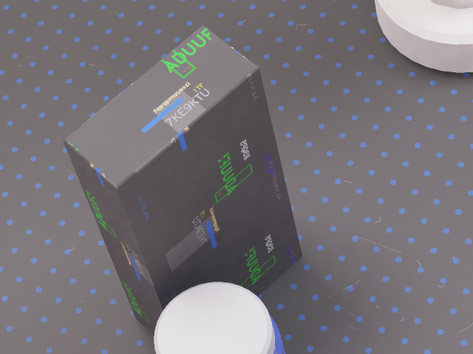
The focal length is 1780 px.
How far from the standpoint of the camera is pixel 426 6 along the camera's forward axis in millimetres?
1010

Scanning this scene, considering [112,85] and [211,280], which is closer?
[211,280]

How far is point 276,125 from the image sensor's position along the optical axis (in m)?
1.023

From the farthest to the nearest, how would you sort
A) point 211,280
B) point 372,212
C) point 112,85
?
point 112,85 → point 372,212 → point 211,280

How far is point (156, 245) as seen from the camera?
856 mm

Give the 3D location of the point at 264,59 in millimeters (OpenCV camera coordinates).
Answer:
(16, -70, 1050)

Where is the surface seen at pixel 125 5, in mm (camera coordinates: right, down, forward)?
(-68, -105, 1088)

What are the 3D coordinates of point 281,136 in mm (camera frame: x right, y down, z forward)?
(26, -23, 1018)

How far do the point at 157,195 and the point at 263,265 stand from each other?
0.434 feet

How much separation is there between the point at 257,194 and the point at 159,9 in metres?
0.224

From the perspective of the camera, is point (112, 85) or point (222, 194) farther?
point (112, 85)

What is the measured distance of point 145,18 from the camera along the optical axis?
1080 mm

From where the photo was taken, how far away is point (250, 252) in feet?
3.042

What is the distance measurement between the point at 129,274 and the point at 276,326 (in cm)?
8.6

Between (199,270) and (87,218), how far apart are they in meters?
0.128

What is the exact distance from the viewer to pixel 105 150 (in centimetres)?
81.4

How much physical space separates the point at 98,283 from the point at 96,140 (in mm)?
183

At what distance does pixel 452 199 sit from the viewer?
3.212ft

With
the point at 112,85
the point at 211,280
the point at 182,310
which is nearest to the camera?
the point at 182,310

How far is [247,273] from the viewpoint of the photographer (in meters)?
0.939

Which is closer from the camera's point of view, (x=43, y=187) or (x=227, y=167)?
(x=227, y=167)

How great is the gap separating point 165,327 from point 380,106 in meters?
0.233

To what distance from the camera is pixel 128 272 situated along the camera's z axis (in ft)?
2.961
